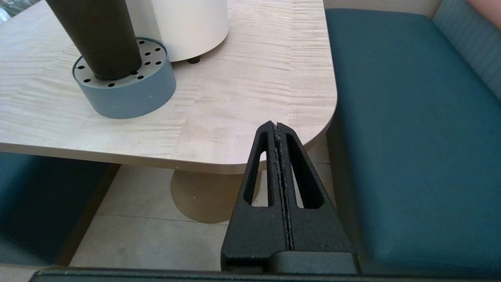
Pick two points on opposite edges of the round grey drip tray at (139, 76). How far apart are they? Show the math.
Physical span ≈ 11.1 cm
Edge pixels: (85, 94), (171, 66)
Span in pixels = √((171 - 85)² + (94 - 66)²) = 90 px
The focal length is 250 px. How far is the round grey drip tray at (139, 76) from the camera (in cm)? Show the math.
Depth = focal length × physical span / span in pixels = 250 × 11.1 / 90 = 30.8 cm
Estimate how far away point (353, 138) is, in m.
0.718
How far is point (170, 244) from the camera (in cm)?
100.6
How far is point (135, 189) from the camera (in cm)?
116.7
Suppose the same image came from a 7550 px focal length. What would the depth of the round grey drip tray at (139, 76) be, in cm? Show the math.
Depth = focal length × physical span / span in pixels = 7550 × 11.1 / 90 = 931.2 cm
